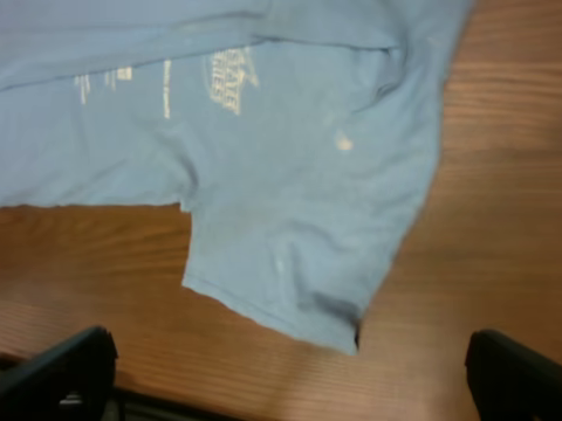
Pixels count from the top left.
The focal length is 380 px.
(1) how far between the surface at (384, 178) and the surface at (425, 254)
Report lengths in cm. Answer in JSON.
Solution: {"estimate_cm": 7.8}
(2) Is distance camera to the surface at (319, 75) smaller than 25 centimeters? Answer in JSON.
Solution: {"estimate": false}
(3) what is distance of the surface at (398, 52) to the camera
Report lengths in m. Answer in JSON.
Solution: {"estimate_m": 0.336}
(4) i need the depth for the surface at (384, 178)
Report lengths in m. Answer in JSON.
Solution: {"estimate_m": 0.347}
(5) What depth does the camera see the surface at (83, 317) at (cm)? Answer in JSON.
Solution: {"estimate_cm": 48.4}
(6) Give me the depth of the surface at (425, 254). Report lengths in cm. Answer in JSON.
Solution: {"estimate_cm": 34.0}
